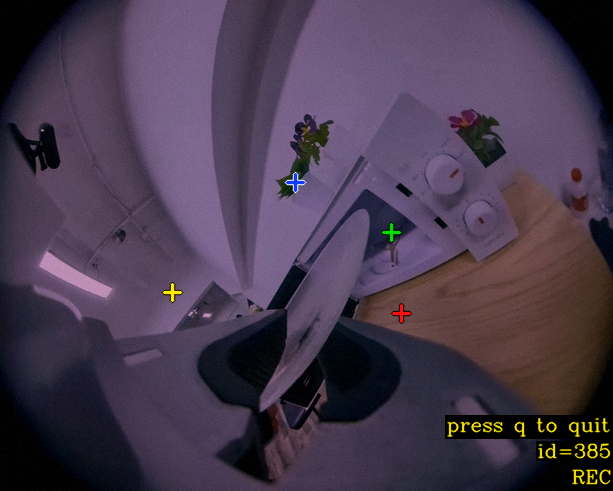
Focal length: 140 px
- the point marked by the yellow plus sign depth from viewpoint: 2.275 m
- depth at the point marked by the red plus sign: 0.268 m
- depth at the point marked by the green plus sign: 0.397 m
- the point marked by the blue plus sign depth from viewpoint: 0.387 m
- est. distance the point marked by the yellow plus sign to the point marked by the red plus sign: 3.623 m
